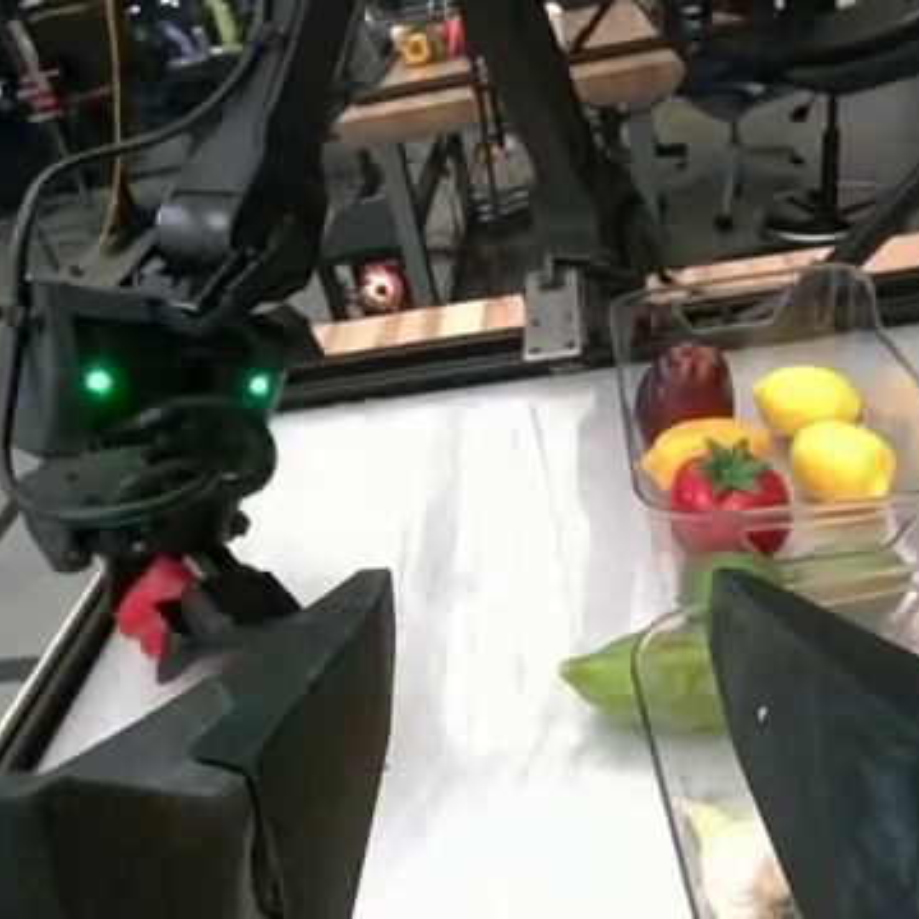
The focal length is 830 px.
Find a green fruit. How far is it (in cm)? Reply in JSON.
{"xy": [851, 578], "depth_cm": 41.4}
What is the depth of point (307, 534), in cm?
59.4
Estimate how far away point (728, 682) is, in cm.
9.9
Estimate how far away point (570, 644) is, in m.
0.461
